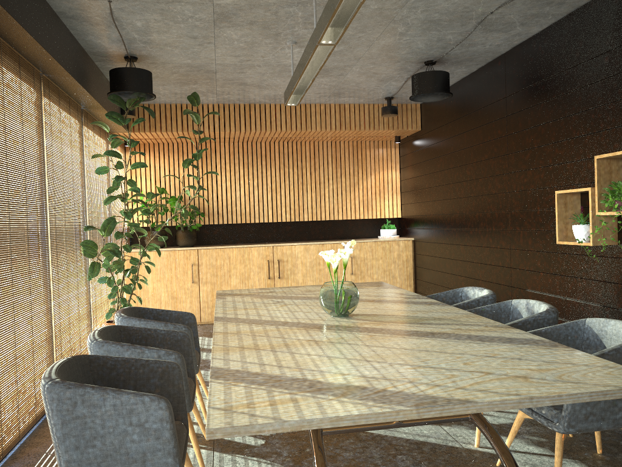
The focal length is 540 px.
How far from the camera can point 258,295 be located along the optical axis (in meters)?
5.16

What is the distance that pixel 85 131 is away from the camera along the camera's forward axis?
6536mm

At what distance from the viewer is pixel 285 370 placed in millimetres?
2522

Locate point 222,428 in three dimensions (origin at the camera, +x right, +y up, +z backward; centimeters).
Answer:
(-30, -66, -183)

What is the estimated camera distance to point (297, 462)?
363 centimetres

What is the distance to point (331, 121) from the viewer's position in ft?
28.3

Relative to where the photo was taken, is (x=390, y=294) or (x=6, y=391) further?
(x=390, y=294)

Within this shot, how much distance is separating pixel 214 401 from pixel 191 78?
5559 mm

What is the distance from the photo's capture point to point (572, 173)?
5123 mm

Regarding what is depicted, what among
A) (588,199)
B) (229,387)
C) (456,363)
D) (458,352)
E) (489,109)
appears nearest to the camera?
(229,387)

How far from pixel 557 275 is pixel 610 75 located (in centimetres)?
196

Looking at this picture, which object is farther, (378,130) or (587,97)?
(378,130)

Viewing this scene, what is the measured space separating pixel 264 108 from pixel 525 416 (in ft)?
20.7

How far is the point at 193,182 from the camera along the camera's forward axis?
959cm

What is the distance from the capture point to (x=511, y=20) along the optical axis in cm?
523

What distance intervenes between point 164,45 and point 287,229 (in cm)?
480

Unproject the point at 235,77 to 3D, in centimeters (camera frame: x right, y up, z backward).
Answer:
(-97, 199, -688)

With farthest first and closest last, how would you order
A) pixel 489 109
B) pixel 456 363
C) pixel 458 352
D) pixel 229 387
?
pixel 489 109
pixel 458 352
pixel 456 363
pixel 229 387

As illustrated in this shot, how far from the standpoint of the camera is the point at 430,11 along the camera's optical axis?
491cm

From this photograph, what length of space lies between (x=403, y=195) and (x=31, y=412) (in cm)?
713

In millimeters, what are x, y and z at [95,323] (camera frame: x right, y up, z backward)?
(-2656, -1113, -6645)

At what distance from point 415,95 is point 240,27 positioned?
230cm

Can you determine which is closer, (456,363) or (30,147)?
(456,363)
